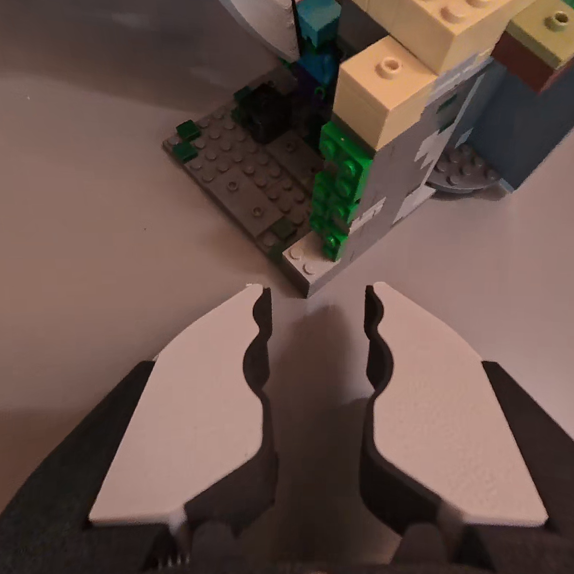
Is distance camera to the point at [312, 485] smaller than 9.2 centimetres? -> Nope
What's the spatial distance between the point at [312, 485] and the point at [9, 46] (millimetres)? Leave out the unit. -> 243
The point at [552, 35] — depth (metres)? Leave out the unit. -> 0.097
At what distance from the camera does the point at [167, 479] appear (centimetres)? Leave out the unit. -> 6.7
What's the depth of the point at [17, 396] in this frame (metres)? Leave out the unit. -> 0.149
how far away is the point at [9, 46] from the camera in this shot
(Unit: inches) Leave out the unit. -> 8.4
